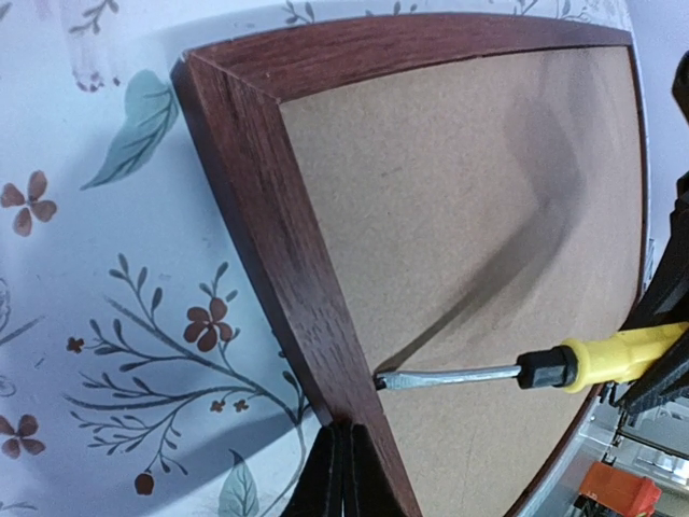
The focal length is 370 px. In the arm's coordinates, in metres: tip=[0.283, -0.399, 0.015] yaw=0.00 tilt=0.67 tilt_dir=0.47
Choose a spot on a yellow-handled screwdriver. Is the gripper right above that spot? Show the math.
Yellow-handled screwdriver: at (575, 365)
Where the gripper would land: (316, 417)
Error right in the picture ≈ 0.068 m
Error up in the picture ≈ 0.014 m
Picture right, in the arm's axes = (cos(yaw), sin(yaw)) = (cos(0.00), sin(0.00)) = (1.000, 0.000)
Picture up, in the arm's axes = (-sin(yaw), cos(yaw)) = (0.000, 1.000)
Move = error right × picture right + error up × picture up = 0.068 × (1.000, 0.000) + 0.014 × (0.000, 1.000) = (0.068, 0.014) m
New position = tip + move = (0.283, -0.399) + (0.068, 0.014) = (0.351, -0.385) m
Distance to move = √(0.068² + 0.014²) = 0.069 m
Lined up (within 0.02 m)? 0.069 ≥ 0.02, so no
